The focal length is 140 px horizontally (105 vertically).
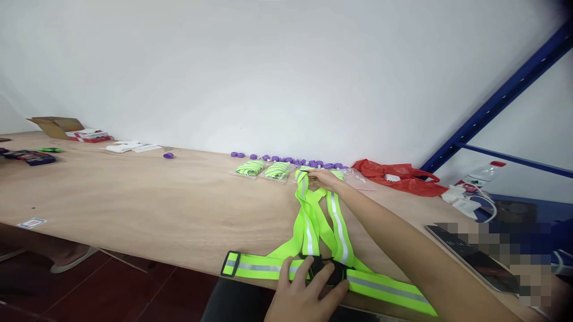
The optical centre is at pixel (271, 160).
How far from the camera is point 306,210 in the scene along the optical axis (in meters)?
0.410

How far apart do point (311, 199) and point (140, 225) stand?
47.1cm

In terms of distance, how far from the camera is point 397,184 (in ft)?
1.990

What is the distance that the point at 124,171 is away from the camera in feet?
1.868

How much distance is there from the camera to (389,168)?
0.674 metres

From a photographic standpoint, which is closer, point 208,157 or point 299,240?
point 299,240

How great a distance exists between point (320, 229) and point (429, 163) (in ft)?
2.390

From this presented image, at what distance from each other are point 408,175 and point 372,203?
593 millimetres

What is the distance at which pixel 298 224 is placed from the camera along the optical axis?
36.9 centimetres

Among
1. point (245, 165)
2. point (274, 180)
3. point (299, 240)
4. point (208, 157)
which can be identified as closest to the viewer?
point (299, 240)

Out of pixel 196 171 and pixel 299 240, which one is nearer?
pixel 299 240

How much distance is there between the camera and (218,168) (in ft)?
2.068

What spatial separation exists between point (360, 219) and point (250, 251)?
0.832ft

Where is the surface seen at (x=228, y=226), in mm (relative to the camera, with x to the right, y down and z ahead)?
(-113, 233, 366)

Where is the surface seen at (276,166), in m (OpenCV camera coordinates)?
(0.023, 0.042, 0.633)

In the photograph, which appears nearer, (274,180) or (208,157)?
(274,180)

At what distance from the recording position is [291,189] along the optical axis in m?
0.520

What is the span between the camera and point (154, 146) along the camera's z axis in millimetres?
862

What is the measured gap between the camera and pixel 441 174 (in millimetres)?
662

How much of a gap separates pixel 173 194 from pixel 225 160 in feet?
1.023

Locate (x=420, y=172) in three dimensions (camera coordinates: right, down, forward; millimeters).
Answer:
(733, 82, 677)

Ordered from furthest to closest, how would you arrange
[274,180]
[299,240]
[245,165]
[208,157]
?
1. [208,157]
2. [245,165]
3. [274,180]
4. [299,240]

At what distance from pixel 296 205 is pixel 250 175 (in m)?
0.243
